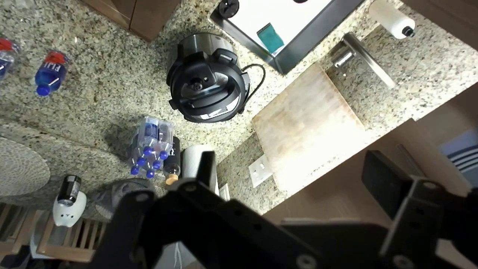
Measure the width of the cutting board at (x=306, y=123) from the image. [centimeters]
Roughly 37.1 centimeters.
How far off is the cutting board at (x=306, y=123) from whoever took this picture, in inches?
Roughly 40.2 inches.
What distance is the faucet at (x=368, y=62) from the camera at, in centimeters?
Roughly 72.7 centimeters.
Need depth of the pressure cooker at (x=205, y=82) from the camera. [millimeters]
Roughly 765 millimeters.
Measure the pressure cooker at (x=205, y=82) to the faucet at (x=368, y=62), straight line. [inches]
Roughly 17.3 inches.
